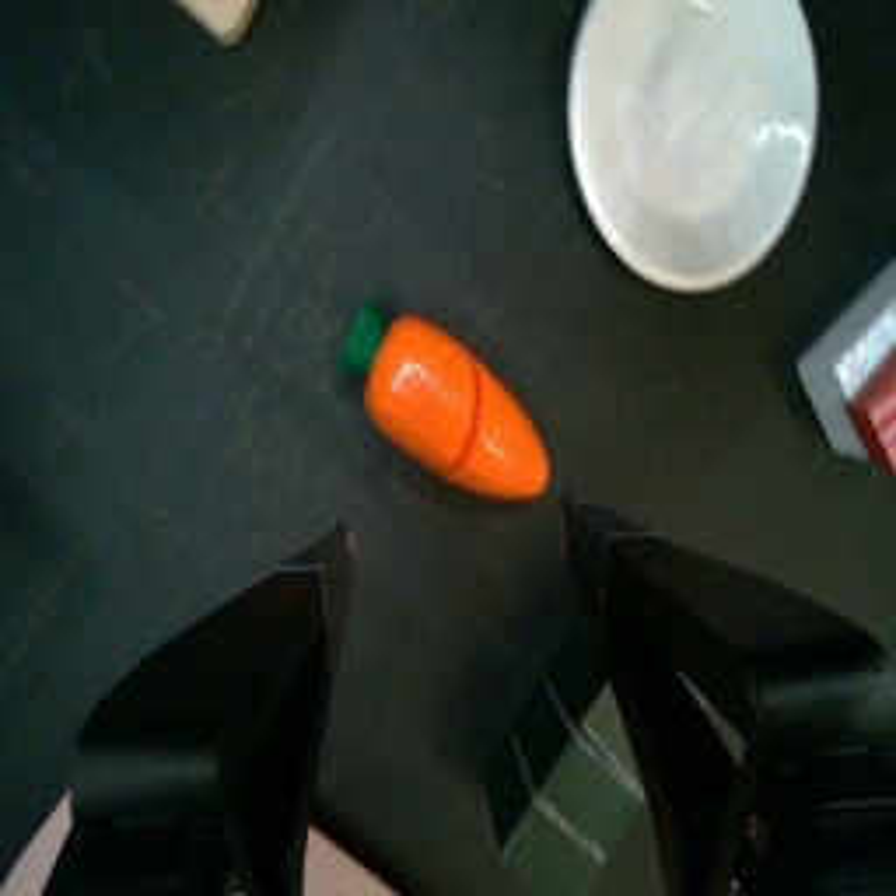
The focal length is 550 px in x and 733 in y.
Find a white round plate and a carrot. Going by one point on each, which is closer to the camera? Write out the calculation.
White round plate: at (691, 124), depth ≈ 21.3 cm
Carrot: at (425, 390), depth ≈ 18.6 cm
Comparison: 18.6 < 21.3
Closer to the camera: carrot
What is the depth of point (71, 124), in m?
0.194
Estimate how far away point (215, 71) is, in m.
0.196
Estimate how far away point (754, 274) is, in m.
0.220
